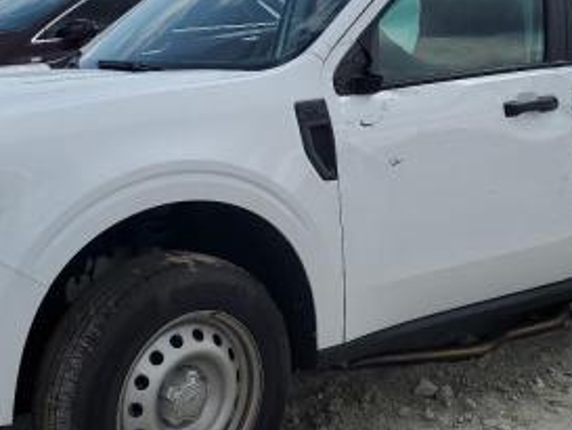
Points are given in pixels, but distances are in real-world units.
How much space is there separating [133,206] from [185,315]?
1.20 feet

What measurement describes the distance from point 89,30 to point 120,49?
17.5 ft

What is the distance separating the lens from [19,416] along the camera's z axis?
3.26 meters

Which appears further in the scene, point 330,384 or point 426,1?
point 330,384

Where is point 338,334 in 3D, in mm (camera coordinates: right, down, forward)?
(174, 396, 3642)

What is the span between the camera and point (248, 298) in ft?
11.0

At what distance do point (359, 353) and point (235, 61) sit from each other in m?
1.08

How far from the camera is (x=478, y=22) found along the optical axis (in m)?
4.04

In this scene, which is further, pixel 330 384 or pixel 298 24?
pixel 330 384

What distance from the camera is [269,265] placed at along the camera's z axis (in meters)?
3.59

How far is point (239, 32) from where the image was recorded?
3.92 metres

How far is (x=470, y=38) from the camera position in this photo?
400 centimetres

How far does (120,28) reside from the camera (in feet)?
14.8

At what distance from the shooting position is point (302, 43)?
3641mm

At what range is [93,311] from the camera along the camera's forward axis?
10.2ft

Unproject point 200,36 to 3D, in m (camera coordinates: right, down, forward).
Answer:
(-0.32, -0.66, 4.04)

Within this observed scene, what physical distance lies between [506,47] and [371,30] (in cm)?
68

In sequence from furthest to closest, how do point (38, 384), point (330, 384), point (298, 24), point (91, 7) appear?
point (91, 7), point (330, 384), point (298, 24), point (38, 384)

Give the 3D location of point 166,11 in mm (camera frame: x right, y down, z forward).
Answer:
(-481, -819, 4408)

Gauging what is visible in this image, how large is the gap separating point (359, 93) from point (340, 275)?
603mm

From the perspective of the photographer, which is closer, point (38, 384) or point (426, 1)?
point (38, 384)

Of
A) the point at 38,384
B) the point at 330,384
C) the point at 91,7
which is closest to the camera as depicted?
the point at 38,384

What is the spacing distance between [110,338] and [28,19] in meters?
7.42
